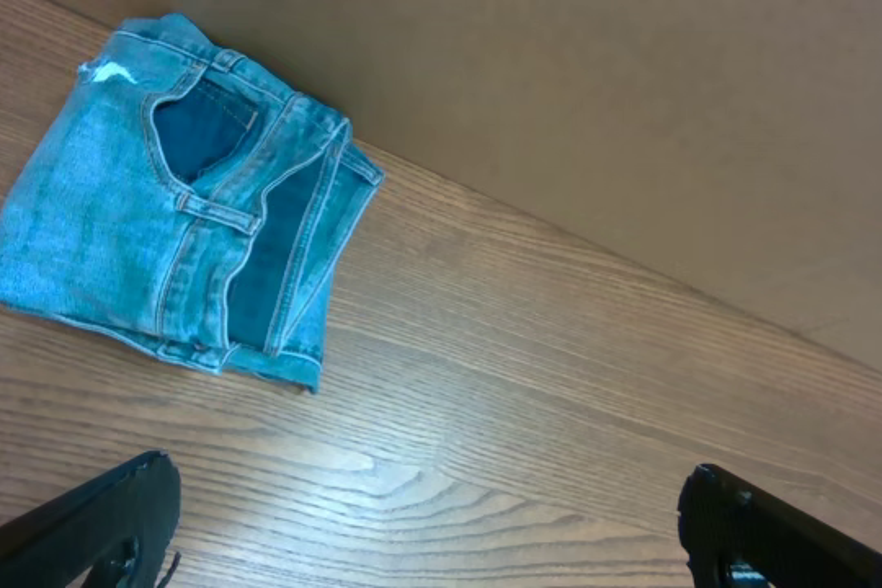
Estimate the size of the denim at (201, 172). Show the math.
True size ≈ 19.9 cm
Edges: (140, 349), (242, 56)
Size in pixels = √((242 - 140)² + (349 - 56)²) = 310 px
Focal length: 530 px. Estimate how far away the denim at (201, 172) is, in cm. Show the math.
Distance from the camera = focal length · true size / size in pixels = 530 · 19.9 / 310 = 34.0 cm
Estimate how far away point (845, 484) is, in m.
0.575
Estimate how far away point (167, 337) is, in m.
0.301
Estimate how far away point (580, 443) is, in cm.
46.1
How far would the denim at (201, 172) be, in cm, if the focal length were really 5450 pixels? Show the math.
Distance from the camera = focal length · true size / size in pixels = 5450 · 19.9 / 310 = 349.9 cm
